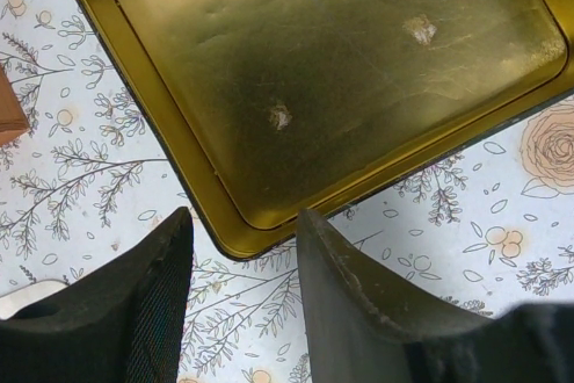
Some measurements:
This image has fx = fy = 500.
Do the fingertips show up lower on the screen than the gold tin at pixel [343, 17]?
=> yes
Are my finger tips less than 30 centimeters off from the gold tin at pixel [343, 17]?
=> yes
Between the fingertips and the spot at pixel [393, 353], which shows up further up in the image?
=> the fingertips
